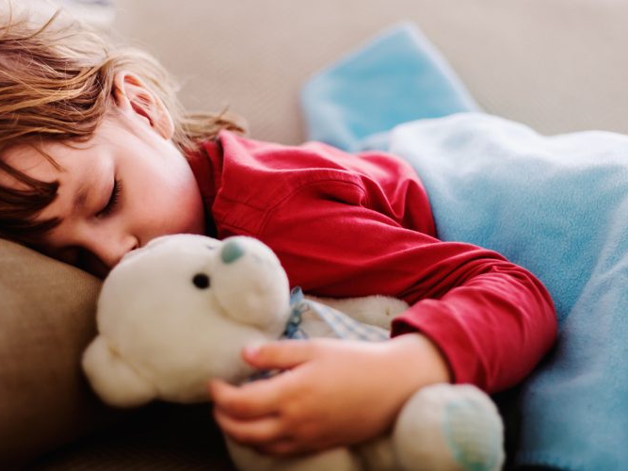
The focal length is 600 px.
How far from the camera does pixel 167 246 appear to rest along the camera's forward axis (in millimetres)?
493

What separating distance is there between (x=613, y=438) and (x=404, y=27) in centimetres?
90

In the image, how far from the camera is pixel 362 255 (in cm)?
60

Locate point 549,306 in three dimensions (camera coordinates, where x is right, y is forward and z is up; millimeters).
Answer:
(220, 554, -66)

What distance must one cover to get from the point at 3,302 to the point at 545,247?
527 millimetres

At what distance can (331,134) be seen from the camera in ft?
3.39

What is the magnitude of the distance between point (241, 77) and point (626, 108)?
679mm

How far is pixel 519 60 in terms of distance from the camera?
43.8 inches

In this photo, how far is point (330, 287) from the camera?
2.02ft

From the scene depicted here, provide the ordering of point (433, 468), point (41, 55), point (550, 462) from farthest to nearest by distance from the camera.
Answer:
point (41, 55)
point (550, 462)
point (433, 468)

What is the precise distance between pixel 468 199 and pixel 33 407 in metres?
0.52

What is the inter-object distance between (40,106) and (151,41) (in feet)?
1.79

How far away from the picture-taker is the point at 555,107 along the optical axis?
1032mm

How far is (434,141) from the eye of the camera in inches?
35.4

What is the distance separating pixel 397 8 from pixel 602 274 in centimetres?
84

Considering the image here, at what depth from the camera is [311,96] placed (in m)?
1.09

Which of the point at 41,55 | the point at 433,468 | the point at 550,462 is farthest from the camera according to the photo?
the point at 41,55

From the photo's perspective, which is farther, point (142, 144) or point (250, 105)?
point (250, 105)

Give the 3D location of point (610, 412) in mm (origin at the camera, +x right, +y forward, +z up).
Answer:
(240, 479, -143)

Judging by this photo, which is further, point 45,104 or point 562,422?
point 45,104

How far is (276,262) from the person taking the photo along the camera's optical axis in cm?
47

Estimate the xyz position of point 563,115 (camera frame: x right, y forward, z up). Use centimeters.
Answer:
(43, 102, 21)

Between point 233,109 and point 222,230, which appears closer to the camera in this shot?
point 222,230
